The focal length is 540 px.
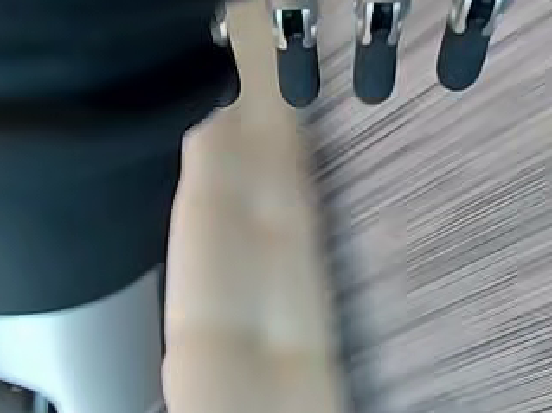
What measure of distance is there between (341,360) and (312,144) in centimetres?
42.1

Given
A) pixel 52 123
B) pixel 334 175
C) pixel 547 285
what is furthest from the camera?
pixel 334 175

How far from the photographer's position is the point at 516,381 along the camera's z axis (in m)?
0.647

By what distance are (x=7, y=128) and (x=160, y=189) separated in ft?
0.062

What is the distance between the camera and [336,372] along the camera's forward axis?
33.05 inches

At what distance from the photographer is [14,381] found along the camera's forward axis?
2.50 inches

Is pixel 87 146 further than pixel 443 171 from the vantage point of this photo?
No

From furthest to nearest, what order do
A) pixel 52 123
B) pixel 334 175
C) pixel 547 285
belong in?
1. pixel 334 175
2. pixel 547 285
3. pixel 52 123

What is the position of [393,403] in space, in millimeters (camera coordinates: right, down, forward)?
(162, 272, 754)

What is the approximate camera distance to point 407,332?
773 millimetres

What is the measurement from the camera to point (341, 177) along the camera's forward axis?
38.06 inches

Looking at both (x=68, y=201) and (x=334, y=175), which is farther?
(x=334, y=175)

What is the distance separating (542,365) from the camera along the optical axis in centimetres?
63.3

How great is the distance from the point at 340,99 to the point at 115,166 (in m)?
1.016

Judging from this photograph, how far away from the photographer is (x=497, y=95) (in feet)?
2.587

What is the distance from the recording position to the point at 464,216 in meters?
0.767

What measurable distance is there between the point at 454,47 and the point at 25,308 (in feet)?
0.467

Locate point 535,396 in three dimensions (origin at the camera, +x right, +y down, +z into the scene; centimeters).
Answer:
(29.6, 21.7, 62.7)

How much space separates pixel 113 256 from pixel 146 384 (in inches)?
0.98

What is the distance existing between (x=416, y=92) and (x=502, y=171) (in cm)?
22.7

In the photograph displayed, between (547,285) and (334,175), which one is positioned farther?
(334,175)

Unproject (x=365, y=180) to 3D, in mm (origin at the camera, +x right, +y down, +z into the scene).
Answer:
(153, -44, 923)

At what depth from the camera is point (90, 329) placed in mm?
63
